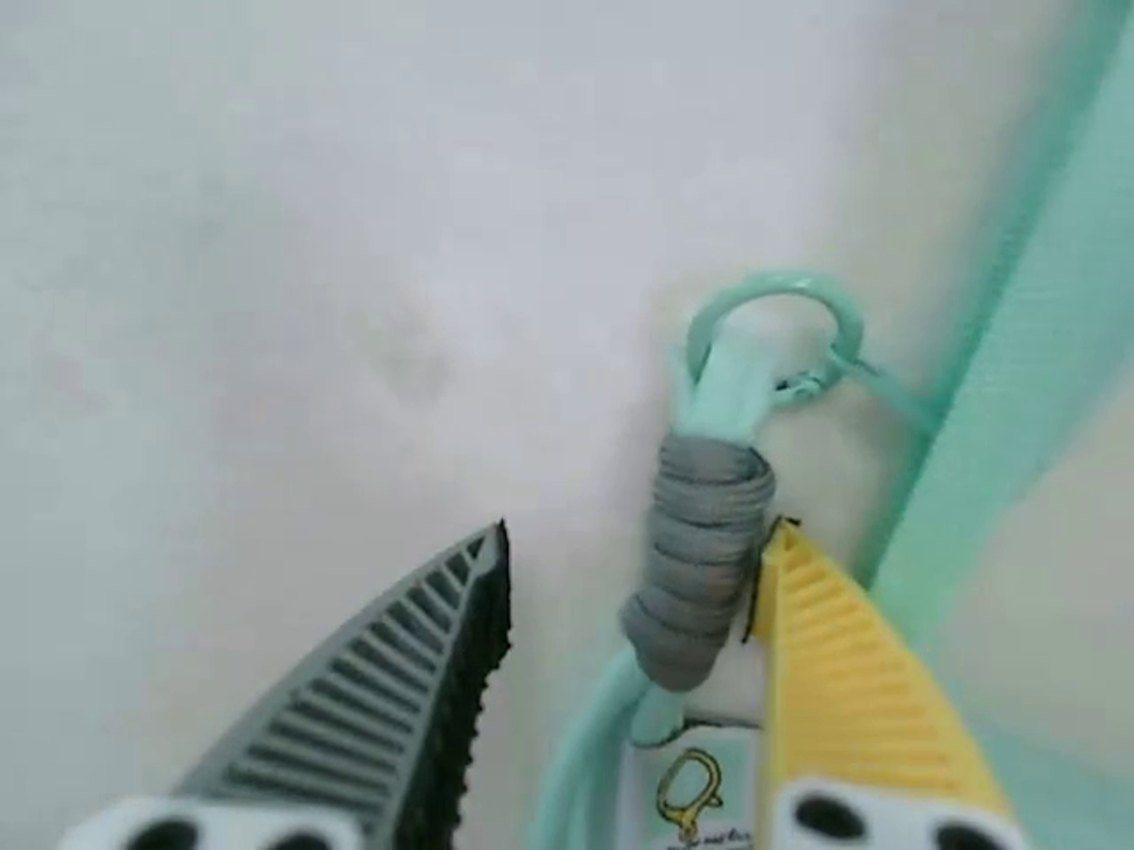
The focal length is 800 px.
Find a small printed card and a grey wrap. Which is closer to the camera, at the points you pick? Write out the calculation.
Small printed card: pixel (686, 792), depth ≈ 14.0 cm
Grey wrap: pixel (714, 487), depth ≈ 11.1 cm
Compare the depths: 11.1 < 14.0
Closer to the camera: grey wrap
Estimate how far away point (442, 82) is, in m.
0.126
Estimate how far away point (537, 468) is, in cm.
13.7
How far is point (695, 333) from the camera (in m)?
0.121
